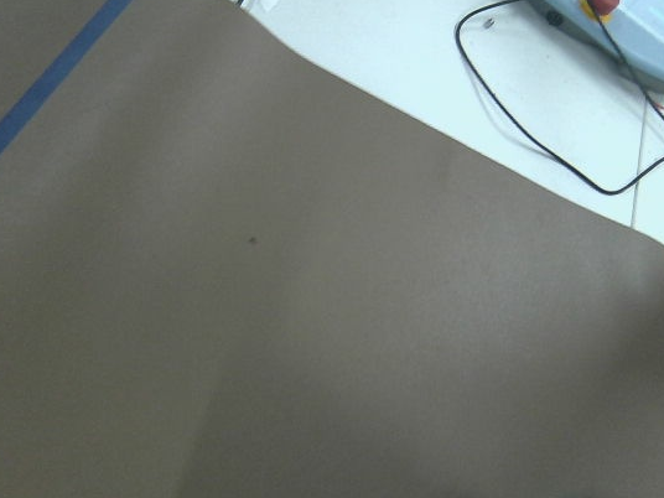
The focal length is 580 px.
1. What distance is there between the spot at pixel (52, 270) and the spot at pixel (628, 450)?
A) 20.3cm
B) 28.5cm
B)
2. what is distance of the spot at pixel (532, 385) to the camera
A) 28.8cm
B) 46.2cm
A)
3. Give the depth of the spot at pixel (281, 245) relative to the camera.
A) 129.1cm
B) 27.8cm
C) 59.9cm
B)
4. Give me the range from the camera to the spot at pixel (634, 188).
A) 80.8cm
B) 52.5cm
B)
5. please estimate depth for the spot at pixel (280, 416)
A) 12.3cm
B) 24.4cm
B)
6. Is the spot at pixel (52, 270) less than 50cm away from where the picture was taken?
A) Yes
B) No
A)
